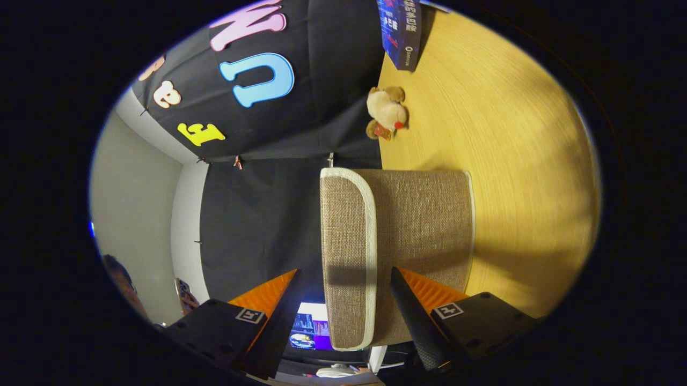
Judging by depth only, is pixel (329, 230) nearer to the viewer than pixel (270, 234)? Return a boolean. true
Judging by depth only, is the closed storage box at (394, 252) nearer to the viewer than pixel (200, 182)? Return a boolean. true
Judging by depth only, is pixel (465, 143) nearer to the viewer than pixel (242, 193)? Return a boolean. true
Judging by depth only, is pixel (390, 215) nearer to the viewer than pixel (242, 182)? Return a boolean. true
